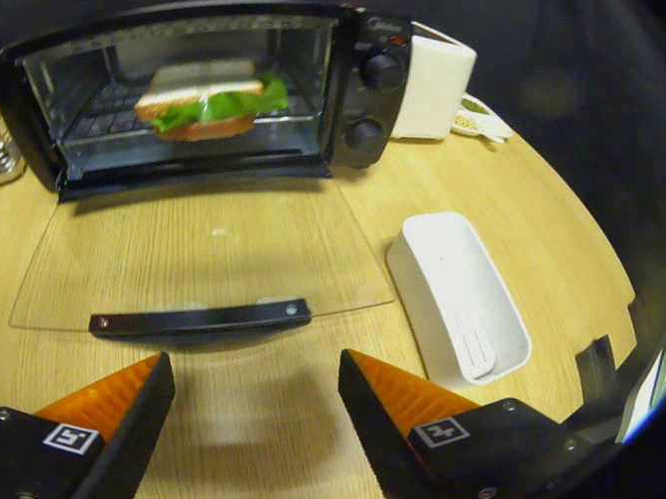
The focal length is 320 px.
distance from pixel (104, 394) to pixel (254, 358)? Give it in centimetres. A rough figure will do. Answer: 12 cm or so.
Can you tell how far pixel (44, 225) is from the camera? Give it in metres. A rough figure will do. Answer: 0.21 m, roughly.
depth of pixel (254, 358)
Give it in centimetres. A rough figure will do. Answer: It's about 21 cm away.
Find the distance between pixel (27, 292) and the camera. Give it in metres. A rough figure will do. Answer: Its depth is about 0.18 m.
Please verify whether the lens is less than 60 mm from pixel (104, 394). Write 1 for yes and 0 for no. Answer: 0
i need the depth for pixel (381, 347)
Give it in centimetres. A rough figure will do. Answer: I'd estimate 23 cm.
